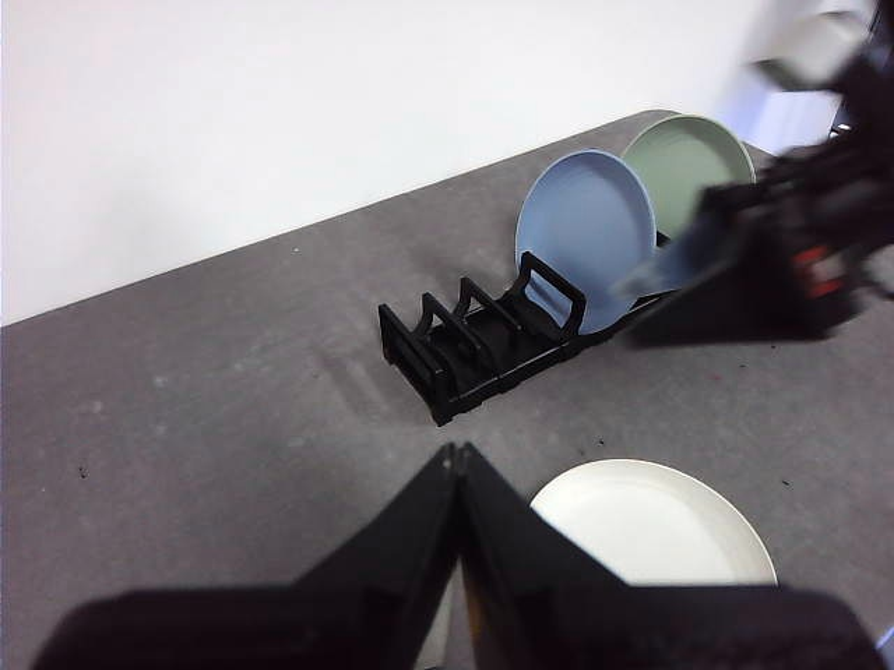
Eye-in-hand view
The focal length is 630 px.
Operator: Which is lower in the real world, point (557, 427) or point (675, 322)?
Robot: Point (557, 427)
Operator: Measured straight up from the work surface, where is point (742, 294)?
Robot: 31cm
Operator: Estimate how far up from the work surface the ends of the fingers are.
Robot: 39cm
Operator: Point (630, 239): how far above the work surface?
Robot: 13cm
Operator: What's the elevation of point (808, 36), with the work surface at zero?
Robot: 40cm
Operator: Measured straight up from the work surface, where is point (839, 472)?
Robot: 0cm
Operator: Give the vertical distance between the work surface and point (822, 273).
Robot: 33cm
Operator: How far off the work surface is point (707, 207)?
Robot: 32cm
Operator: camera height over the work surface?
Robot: 50cm
